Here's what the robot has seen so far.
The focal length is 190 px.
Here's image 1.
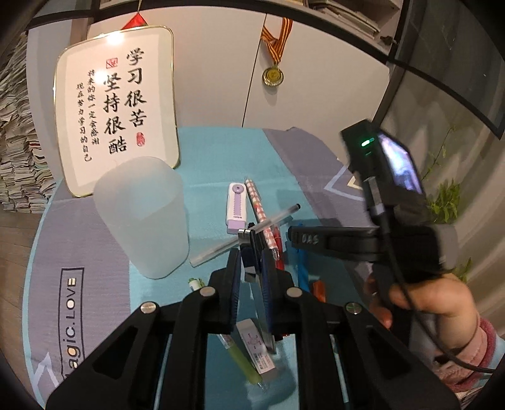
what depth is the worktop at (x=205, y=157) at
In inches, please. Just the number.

12.4

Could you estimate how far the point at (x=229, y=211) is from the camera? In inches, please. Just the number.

9.0

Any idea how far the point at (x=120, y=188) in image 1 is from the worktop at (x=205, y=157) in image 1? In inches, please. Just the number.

7.8

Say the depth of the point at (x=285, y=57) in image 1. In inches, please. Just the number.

17.1

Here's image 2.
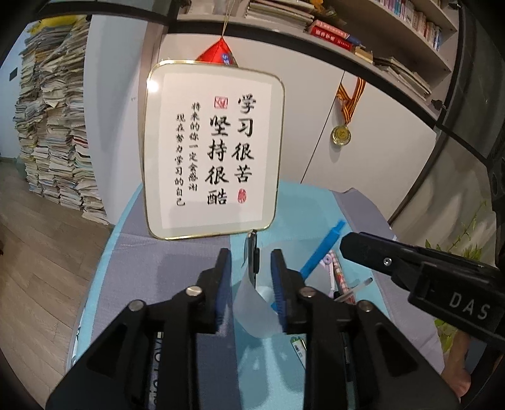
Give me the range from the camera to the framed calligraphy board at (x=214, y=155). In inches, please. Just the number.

9.5

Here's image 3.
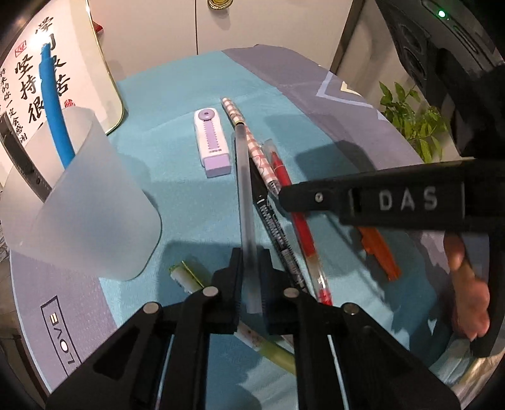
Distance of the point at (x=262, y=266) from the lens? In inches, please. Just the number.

4.0

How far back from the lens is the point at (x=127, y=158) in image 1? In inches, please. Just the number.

8.9

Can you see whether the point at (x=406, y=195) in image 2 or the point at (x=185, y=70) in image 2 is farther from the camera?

point at (x=406, y=195) in image 2

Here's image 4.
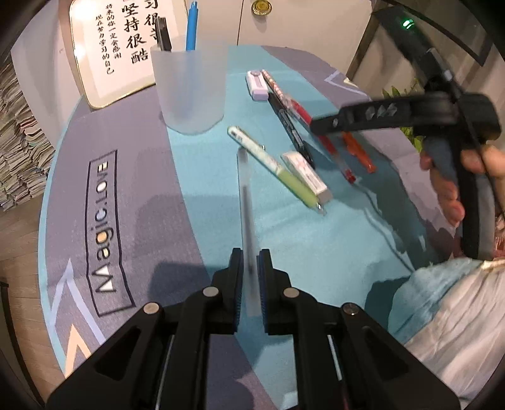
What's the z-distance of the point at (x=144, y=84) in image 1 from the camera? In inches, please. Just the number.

7.9

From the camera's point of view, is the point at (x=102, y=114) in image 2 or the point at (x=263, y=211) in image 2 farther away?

point at (x=102, y=114) in image 2

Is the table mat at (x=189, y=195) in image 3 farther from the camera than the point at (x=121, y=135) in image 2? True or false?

False.

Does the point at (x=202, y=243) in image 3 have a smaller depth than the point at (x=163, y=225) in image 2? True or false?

True.

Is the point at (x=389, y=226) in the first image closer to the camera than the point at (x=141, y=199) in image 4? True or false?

True.

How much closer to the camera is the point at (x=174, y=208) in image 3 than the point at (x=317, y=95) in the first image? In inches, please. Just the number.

16.2

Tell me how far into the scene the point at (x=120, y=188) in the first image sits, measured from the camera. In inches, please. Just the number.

5.1

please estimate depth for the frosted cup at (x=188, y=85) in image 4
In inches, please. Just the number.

5.3

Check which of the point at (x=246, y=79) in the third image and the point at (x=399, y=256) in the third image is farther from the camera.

point at (x=246, y=79) in the third image

